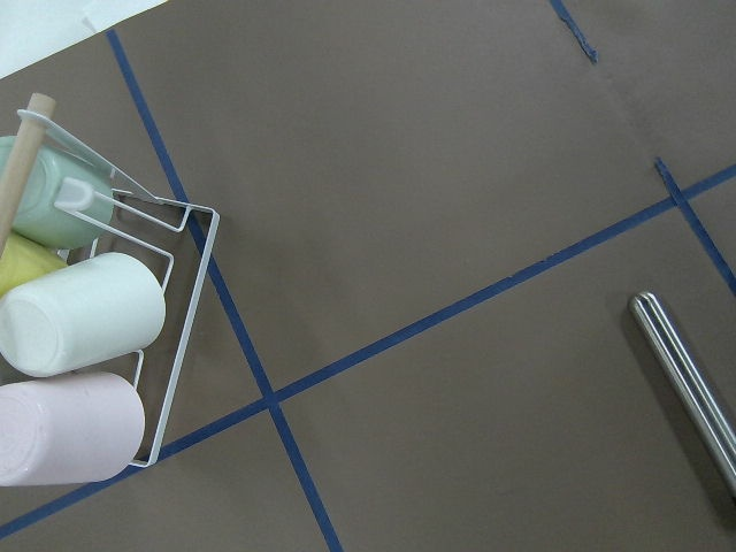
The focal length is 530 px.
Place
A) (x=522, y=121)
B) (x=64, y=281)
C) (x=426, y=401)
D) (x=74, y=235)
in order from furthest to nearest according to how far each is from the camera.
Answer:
(x=522, y=121)
(x=426, y=401)
(x=74, y=235)
(x=64, y=281)

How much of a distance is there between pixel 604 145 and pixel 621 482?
29.2 cm

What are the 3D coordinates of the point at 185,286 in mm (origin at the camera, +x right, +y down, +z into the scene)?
(-164, 7, 480)

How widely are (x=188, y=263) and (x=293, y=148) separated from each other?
143mm

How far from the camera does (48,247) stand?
39.1 cm

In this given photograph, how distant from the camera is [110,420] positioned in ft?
1.146

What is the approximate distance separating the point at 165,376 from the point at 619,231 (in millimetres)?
418

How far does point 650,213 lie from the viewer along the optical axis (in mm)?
472

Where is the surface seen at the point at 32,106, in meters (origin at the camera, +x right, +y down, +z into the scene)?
(-0.202, -0.104, 0.321)

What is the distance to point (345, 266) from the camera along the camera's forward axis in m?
0.477

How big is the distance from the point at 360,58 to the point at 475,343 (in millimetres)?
289

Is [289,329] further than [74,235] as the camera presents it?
Yes

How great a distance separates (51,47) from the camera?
61.1cm

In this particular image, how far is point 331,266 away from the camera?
0.478 metres

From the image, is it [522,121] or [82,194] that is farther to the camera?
[522,121]

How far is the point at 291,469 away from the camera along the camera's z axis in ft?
1.474

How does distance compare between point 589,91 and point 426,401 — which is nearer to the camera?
point 426,401

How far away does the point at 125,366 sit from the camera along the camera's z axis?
469 millimetres

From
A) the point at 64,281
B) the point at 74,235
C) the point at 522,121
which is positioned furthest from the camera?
the point at 522,121

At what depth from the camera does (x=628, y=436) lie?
44.1 centimetres

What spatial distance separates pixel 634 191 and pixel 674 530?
0.285m

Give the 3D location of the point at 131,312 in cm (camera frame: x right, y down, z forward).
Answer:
(-16.1, 2.2, 36.3)

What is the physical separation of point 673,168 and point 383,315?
0.291 m
